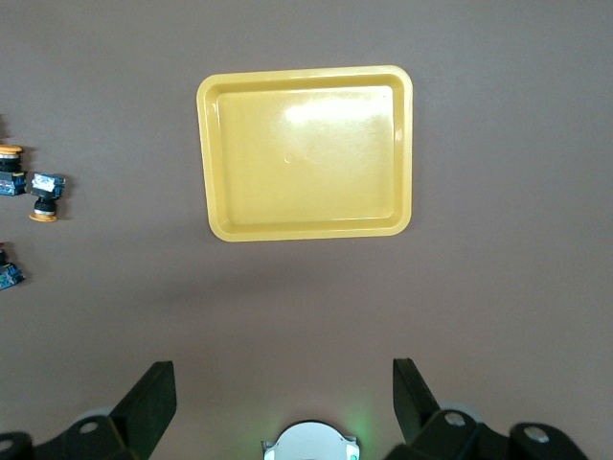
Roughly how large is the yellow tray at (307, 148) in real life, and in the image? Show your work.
Actual span ≈ 32.9 cm
Edges: (203, 158), (411, 149)
Apparent span = √((411 - 203)² + (158 - 149)²) = 208 px
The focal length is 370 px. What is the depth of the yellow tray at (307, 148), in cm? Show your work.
Depth = focal length · actual span / apparent span = 370 · 32.9 / 208 = 58.5 cm
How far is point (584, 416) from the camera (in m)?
0.701
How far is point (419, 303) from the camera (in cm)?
66.2
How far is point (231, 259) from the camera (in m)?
0.656
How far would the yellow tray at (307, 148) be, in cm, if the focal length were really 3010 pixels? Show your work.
Depth = focal length · actual span / apparent span = 3010 · 32.9 / 208 = 476.1 cm
